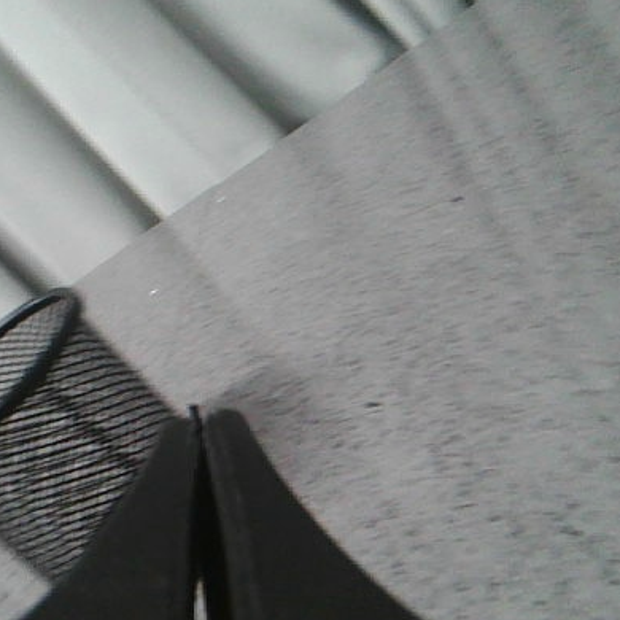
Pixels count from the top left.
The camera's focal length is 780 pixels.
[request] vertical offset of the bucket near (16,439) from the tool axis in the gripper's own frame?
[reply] Down: 65 millimetres.
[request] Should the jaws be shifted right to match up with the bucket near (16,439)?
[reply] No.
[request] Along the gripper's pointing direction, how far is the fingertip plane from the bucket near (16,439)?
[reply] 109 millimetres.
